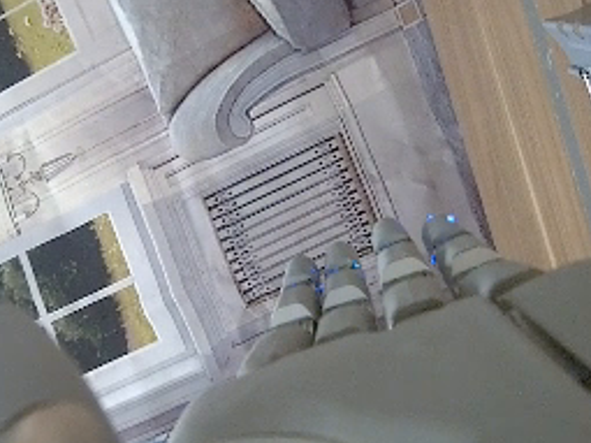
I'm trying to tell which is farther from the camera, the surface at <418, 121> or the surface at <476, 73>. the surface at <418, 121>
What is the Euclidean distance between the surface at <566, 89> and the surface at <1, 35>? 66.7 centimetres
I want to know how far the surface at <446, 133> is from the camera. 65.5 centimetres
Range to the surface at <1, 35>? 65.6 centimetres
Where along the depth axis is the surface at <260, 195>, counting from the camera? 66.4 centimetres
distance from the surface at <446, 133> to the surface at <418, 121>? 3.6 centimetres
